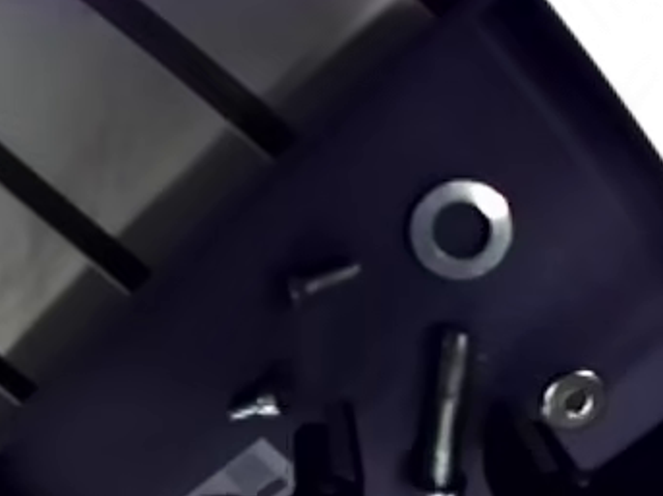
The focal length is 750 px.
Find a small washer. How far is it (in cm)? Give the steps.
Position in the image: (457, 192)
Opposite edges: (410, 229), (511, 229)
Size in pixels = 511 - 410 = 101 px
Physical size ~ 2.3 cm
Depth = focal length * physical size / size in pixels = 750 * 2.3 / 101 = 17.1 cm
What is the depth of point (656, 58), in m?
0.148
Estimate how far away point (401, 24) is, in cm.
15.2
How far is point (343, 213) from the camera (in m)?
0.166
